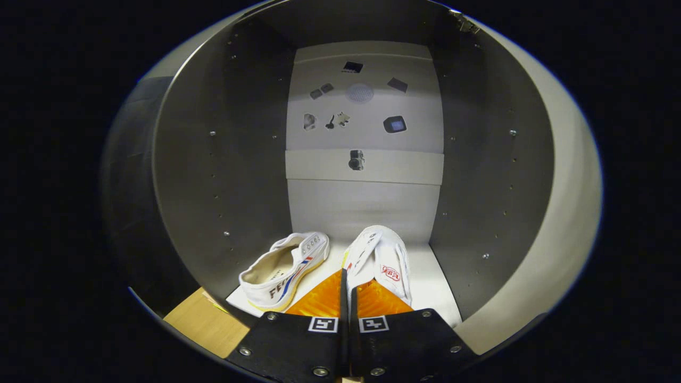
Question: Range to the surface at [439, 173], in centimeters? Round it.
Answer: 31 cm.

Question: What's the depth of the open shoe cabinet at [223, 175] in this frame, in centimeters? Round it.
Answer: 20 cm.

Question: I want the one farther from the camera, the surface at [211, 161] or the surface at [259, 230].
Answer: The surface at [259, 230].

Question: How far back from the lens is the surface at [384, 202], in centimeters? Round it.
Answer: 35 cm.

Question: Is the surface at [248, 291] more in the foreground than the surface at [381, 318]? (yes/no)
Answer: No.

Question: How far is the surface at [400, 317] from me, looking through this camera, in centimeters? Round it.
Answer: 6 cm.

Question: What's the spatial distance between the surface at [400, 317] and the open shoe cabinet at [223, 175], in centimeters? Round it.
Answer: 26 cm.

